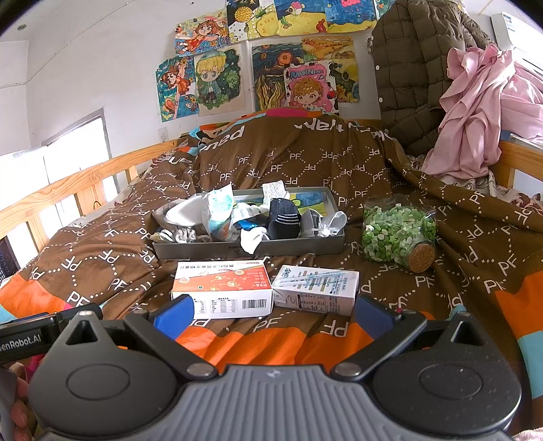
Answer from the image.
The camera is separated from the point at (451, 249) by 313 millimeters.
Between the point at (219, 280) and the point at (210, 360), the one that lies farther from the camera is the point at (219, 280).
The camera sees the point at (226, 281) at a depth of 319 millimeters.
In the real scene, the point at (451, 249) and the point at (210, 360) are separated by 363 millimeters, point to point.
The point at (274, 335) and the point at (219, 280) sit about 100 millimeters from each other.
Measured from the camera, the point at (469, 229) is 331 millimeters away.
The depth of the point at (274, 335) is 284 millimeters.
